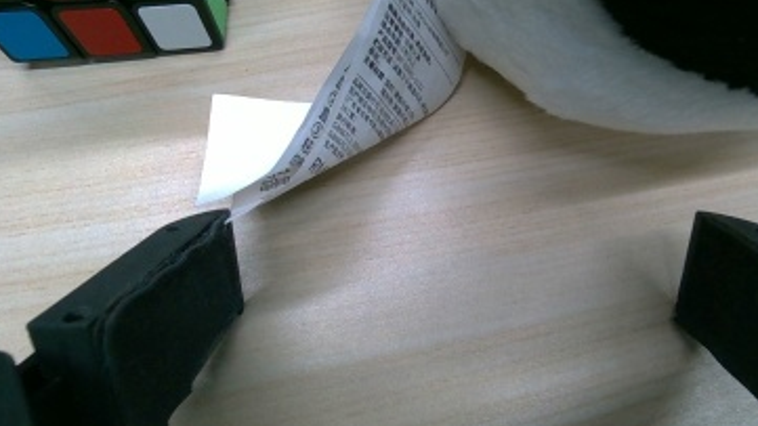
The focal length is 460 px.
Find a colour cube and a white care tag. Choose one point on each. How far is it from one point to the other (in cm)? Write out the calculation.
Colour cube: pixel (68, 7), depth ≈ 11.2 cm
White care tag: pixel (393, 78), depth ≈ 10.0 cm
Difference across the image ≈ 8.4 cm
Depth difference = 11.2 - 10.0 = 1.2 cm
Total distance = sqrt(difference across the image^2 + depth difference^2) = sqrt(8.4^2 + 1.2^2) = 8.5 cm
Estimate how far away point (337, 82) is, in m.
0.091
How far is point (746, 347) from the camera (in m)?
0.072
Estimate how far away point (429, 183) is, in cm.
11.0
